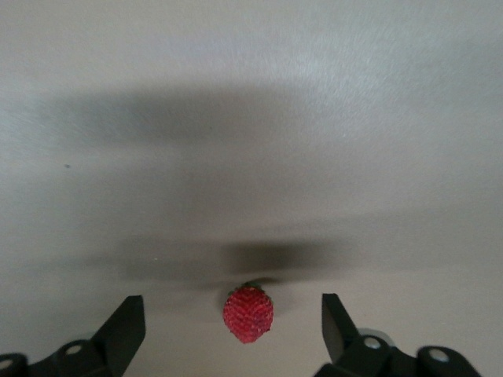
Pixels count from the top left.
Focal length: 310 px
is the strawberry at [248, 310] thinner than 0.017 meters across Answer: nope
